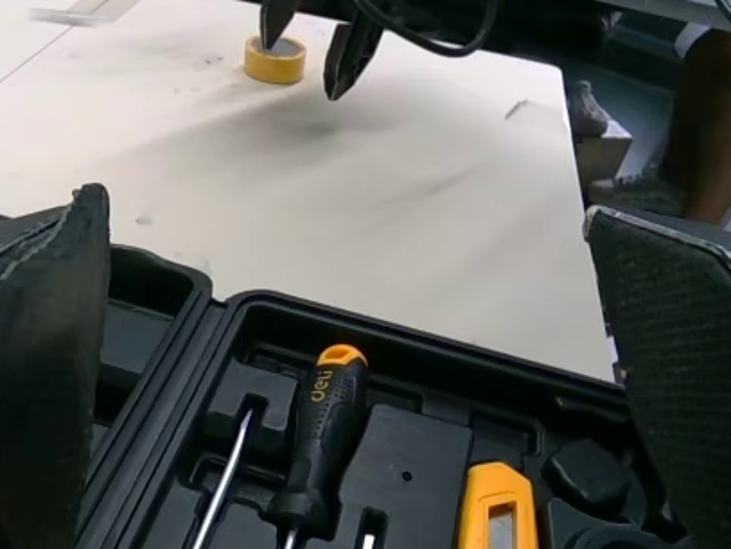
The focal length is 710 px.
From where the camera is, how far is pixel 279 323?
0.976 ft

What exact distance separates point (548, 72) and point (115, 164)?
0.46m

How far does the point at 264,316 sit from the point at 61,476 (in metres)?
0.23

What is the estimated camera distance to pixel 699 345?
0.251 ft

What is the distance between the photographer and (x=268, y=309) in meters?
0.30

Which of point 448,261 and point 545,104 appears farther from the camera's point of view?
point 545,104

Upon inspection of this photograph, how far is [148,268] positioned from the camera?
0.30 m

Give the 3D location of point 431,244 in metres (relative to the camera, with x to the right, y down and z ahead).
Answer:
(0.038, -0.018, 0.420)

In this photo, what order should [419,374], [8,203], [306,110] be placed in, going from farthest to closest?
[306,110], [8,203], [419,374]

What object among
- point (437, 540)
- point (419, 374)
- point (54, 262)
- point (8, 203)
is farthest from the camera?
point (8, 203)

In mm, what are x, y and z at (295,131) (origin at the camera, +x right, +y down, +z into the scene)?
(-50, -101, 495)

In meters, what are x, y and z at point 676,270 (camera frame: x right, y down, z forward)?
(0.034, 0.000, 0.081)

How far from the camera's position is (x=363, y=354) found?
0.976 ft

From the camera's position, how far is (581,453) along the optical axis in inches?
11.01

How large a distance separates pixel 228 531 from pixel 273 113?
349 mm

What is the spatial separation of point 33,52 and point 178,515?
0.42 metres

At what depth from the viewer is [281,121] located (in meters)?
0.50

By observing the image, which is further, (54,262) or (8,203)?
(8,203)

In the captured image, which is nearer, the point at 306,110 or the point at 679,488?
the point at 679,488

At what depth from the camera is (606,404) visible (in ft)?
0.94

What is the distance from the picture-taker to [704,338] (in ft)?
0.25

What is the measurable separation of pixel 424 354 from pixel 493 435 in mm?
44

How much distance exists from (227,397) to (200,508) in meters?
0.05
